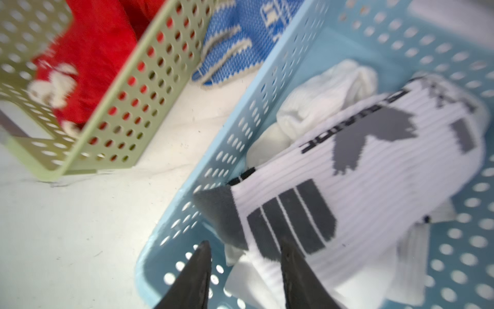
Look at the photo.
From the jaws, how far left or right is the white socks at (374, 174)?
right by 8.6 cm
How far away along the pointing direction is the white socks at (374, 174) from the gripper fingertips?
3.5 cm
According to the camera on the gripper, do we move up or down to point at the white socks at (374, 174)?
up
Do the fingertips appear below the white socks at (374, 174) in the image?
yes
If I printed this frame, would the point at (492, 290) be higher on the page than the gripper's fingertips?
no
